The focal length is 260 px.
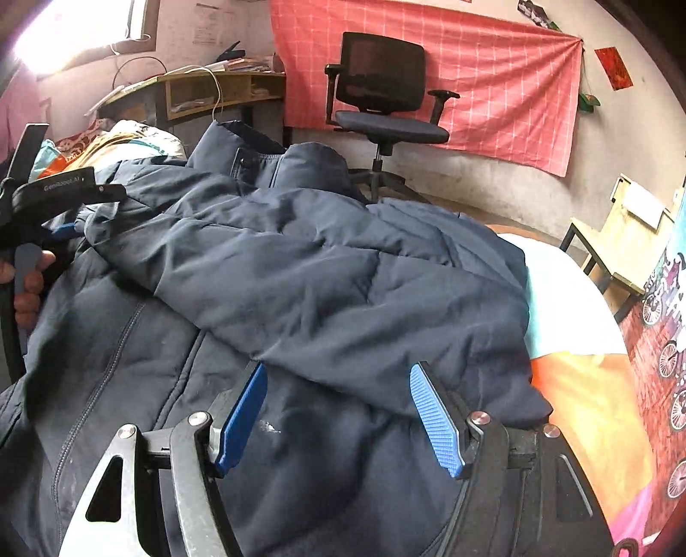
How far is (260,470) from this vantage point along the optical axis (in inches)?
4.26

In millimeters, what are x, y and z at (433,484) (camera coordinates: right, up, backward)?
(53, -105, -112)

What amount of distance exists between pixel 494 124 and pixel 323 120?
1.016 metres

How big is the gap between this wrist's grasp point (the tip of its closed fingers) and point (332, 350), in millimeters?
14

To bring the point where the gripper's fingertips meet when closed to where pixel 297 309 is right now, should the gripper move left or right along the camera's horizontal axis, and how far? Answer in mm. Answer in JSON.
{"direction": "left", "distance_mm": 25}

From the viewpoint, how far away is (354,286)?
15.9 centimetres

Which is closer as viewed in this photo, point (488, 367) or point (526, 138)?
point (488, 367)

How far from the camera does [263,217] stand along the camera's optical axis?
19.1 centimetres

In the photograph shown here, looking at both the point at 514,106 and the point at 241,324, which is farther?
the point at 514,106

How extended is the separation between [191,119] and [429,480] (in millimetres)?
996

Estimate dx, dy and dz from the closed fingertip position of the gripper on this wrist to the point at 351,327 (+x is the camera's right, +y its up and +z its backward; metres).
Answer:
(0.006, 0.020, -0.017)

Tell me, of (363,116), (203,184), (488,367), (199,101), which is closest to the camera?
(488,367)

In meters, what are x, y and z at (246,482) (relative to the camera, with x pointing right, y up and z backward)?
(-0.046, -0.093, -0.102)

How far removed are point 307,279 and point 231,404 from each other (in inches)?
3.59

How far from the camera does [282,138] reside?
1.459 meters

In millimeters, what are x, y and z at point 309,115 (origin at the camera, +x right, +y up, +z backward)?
(-174, 1064, -1272)

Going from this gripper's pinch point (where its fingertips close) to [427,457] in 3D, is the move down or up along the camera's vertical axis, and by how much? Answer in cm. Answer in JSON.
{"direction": "down", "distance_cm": 5.5}

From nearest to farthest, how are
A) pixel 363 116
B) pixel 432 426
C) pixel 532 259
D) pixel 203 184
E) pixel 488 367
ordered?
1. pixel 432 426
2. pixel 488 367
3. pixel 203 184
4. pixel 532 259
5. pixel 363 116

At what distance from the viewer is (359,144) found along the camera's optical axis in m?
1.415

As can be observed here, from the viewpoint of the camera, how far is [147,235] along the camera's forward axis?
0.161 meters

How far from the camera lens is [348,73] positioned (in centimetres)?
94.4

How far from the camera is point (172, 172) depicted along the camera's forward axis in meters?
0.215

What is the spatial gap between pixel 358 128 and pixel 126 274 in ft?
3.243

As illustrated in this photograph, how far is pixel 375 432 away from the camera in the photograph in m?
0.133

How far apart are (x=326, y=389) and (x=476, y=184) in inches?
67.89

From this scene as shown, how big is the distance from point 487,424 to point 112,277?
0.241 meters
